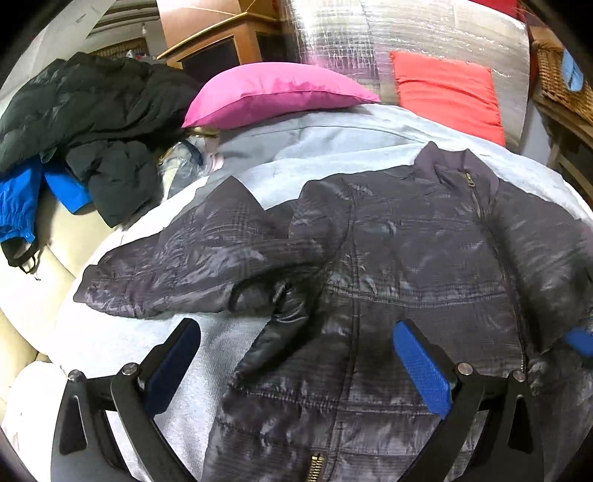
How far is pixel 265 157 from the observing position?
47.2 centimetres

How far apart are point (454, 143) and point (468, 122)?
23.9cm

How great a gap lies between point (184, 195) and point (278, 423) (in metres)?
0.458

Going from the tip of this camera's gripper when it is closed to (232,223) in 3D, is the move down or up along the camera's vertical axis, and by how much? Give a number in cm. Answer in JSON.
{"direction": "up", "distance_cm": 6.6}

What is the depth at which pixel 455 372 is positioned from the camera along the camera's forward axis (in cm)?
6.2

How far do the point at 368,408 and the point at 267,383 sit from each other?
0.074 metres

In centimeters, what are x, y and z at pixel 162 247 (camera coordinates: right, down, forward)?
(-17.9, -1.0, 27.0)

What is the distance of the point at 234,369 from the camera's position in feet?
0.500

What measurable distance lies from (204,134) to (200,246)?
0.429 metres

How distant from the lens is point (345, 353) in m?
0.156

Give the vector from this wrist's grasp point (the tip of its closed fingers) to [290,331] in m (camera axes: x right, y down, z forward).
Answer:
(-0.004, 0.024, 0.038)

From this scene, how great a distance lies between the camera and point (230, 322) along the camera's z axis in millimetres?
199

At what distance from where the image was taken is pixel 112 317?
0.798 feet

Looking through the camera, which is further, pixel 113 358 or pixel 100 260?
pixel 100 260

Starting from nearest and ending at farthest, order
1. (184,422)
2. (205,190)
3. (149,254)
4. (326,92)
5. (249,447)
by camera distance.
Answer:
(249,447), (184,422), (149,254), (326,92), (205,190)

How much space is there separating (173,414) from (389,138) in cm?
55.9

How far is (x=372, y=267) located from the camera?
20.5cm

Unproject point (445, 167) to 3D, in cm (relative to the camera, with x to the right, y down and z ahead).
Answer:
(24.2, -14.0, 29.0)

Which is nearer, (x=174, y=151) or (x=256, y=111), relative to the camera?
(x=256, y=111)

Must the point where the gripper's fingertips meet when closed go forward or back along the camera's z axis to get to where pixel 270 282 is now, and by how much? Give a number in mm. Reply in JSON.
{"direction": "forward", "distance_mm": 48}

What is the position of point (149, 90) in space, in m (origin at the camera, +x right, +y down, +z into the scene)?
(-0.346, -0.387, 0.348)

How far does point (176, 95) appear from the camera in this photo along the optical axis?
38.6 cm

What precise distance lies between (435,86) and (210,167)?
756 millimetres

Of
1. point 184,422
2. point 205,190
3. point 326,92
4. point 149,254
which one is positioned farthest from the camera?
point 205,190

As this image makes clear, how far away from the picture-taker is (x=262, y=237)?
0.687 feet

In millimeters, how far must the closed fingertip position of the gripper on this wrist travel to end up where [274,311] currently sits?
55

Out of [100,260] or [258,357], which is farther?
[100,260]
